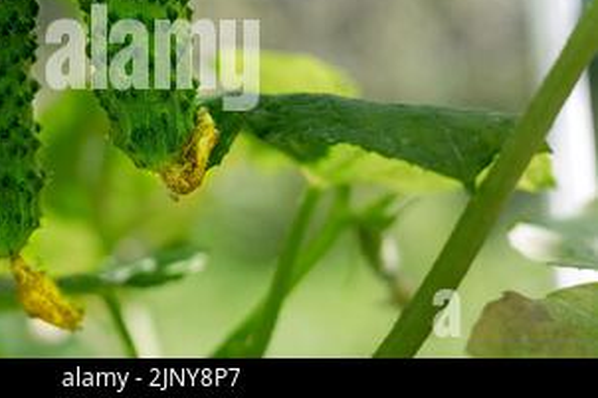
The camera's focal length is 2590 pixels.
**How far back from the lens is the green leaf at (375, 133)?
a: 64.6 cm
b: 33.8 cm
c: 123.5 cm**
a

